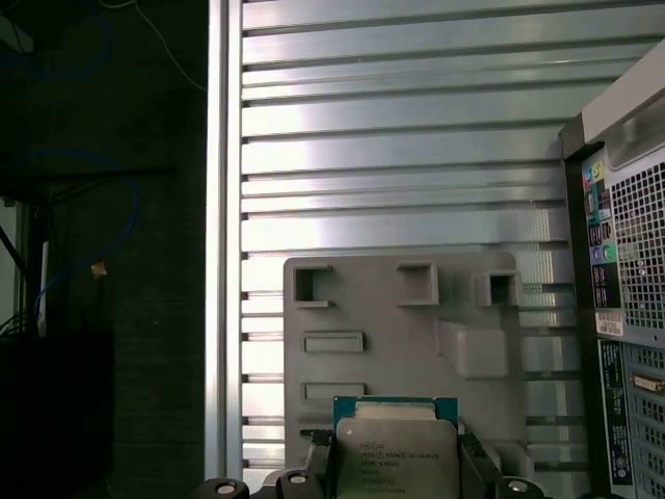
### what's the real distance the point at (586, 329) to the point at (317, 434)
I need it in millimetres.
310

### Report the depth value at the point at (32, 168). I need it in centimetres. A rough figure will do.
140

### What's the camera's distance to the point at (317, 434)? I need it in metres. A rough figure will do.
0.15

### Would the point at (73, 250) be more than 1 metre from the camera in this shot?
yes

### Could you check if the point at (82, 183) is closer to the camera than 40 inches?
no

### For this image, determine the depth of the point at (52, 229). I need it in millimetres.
1371

